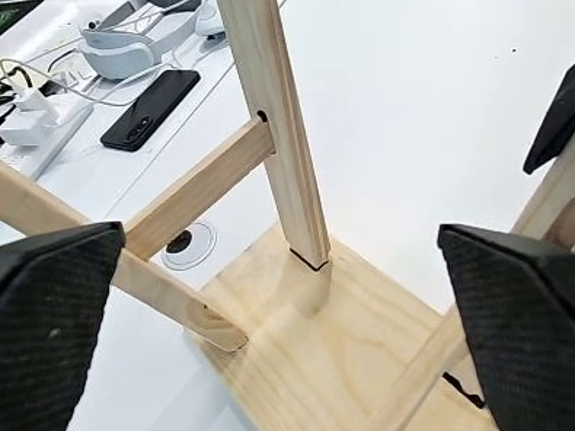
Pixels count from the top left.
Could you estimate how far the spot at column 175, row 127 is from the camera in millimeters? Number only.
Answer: 577
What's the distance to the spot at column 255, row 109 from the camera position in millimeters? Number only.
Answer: 231
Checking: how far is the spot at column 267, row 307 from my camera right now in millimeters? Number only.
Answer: 325
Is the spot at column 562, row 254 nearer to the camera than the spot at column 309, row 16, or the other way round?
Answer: spot at column 562, row 254
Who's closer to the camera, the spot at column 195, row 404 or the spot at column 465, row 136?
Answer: spot at column 195, row 404
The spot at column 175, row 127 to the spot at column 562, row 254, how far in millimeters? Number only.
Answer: 555
